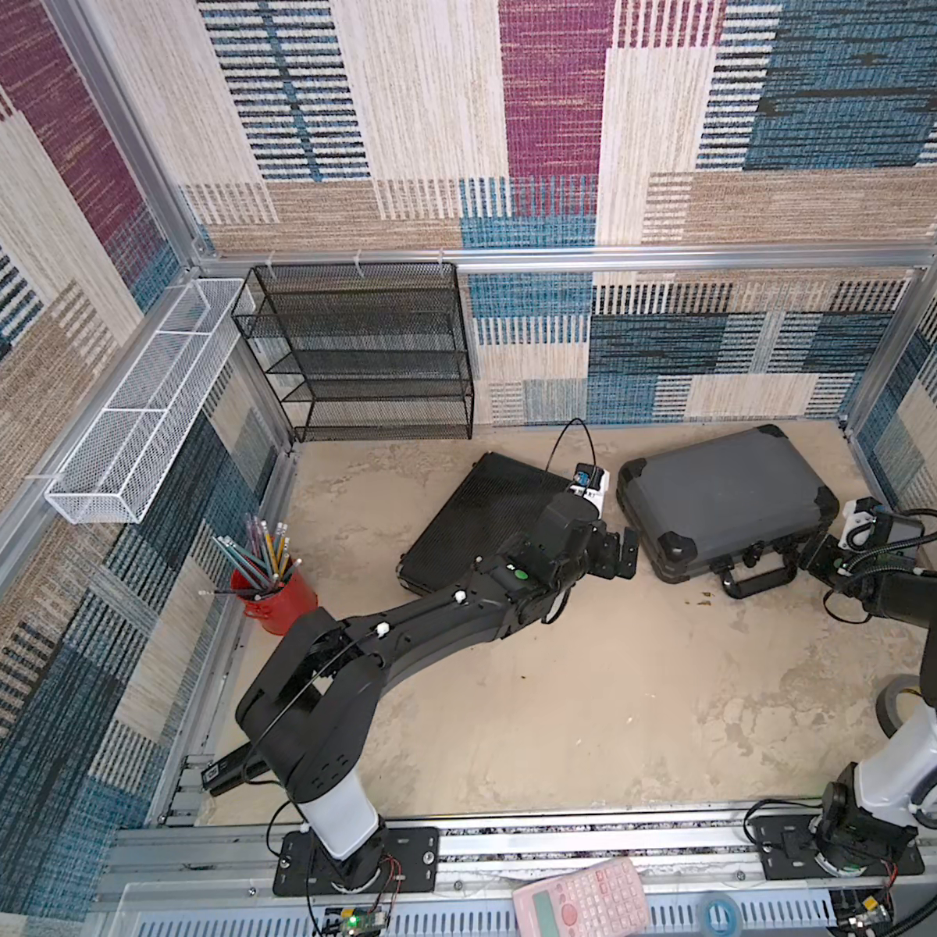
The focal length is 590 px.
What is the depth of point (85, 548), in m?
0.730
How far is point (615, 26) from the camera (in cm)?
72.3
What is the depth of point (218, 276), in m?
0.952
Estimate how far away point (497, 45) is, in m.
0.738
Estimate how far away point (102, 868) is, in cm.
74.9
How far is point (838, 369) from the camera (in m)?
1.167
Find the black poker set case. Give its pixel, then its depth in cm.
(465, 525), 102.5 cm
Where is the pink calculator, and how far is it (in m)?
(606, 900), 0.710 m
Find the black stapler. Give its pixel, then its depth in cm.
(253, 759), 79.7 cm
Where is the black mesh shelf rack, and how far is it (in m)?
(345, 351), 1.113 m
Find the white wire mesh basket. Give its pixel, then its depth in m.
(119, 465), 0.721 m
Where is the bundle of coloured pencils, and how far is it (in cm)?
(273, 565), 90.2 cm
